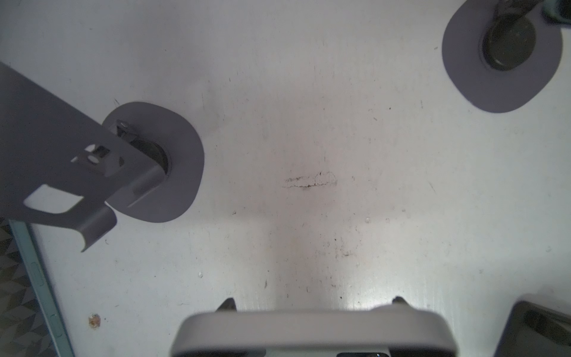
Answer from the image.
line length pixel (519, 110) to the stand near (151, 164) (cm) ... 25.2
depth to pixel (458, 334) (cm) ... 16.2
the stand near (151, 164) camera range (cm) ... 10.5
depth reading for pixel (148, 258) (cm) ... 16.1
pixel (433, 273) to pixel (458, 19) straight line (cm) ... 18.1
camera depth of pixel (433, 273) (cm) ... 16.0
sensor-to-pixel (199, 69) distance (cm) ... 15.3
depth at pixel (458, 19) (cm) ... 14.9
